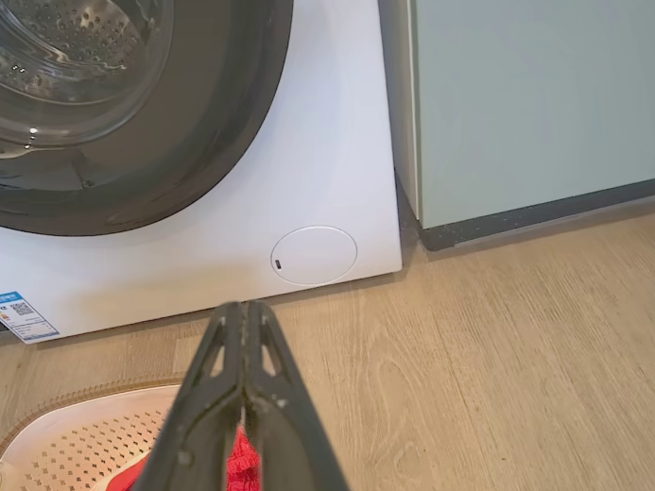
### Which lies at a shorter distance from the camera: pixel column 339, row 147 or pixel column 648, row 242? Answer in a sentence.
Pretty sure it's pixel column 339, row 147.

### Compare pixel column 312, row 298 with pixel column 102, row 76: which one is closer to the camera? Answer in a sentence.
Pixel column 102, row 76 is nearer the lens.

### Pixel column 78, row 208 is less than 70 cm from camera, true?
yes

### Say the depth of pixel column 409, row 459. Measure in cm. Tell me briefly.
51.6 cm from the camera.

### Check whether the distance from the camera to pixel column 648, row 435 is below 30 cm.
no

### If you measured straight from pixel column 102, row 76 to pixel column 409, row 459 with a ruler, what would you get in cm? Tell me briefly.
Roughly 50.5 cm in a straight line.

